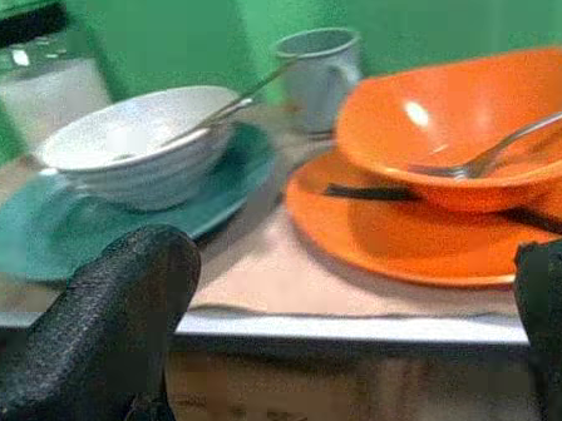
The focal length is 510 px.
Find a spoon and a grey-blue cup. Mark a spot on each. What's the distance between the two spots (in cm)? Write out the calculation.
Spoon: pixel (231, 107), depth: about 37.5 cm
Grey-blue cup: pixel (320, 75), depth: about 43.1 cm
Difference across the image: about 7.7 cm
Depth difference = 43.1 - 37.5 = 5.6 cm
Straight-line distance = sqrt(difference across the image^2 + depth difference^2) = sqrt(7.7^2 + 5.6^2) = 9.5 cm
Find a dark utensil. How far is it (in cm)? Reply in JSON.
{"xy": [538, 217], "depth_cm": 29.4}
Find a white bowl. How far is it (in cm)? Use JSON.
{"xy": [138, 143], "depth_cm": 43.8}
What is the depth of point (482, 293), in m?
0.26
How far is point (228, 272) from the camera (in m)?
0.32
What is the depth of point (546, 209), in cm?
29.9
